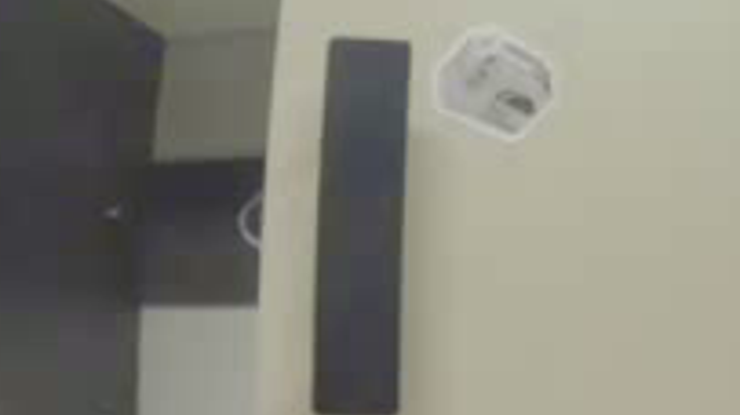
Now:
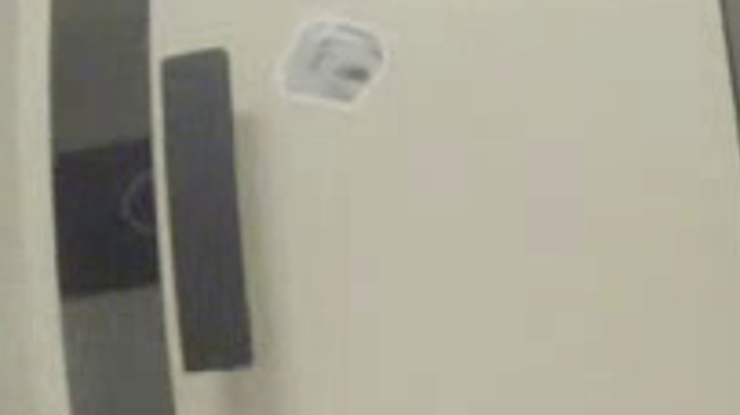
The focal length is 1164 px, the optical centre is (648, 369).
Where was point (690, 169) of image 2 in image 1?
out of view
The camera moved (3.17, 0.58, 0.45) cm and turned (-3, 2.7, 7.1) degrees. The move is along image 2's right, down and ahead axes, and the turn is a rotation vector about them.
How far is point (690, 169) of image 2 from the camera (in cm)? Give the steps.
Same point in image 1: out of view, so can't triangulate
Depth by eye ≈ 49.1 cm
